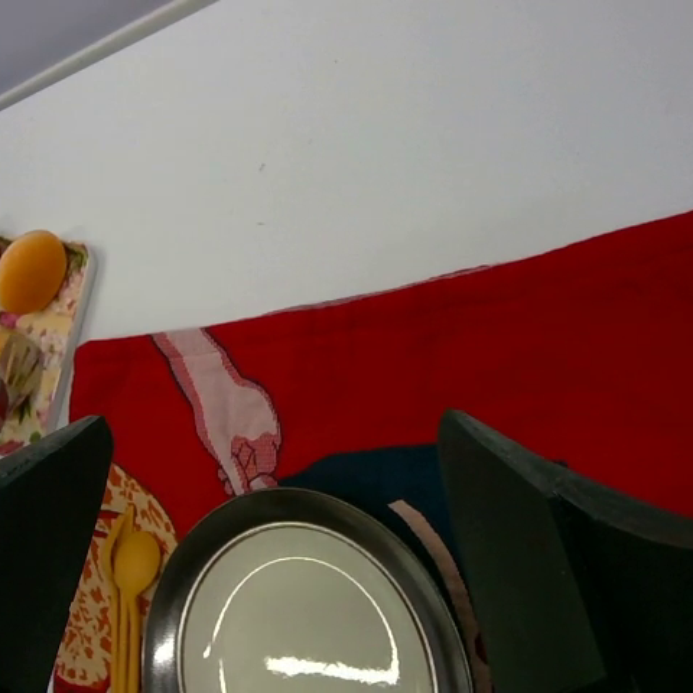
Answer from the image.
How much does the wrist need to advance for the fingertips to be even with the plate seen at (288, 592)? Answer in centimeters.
3.4

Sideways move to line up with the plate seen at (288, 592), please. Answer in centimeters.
0.2 right

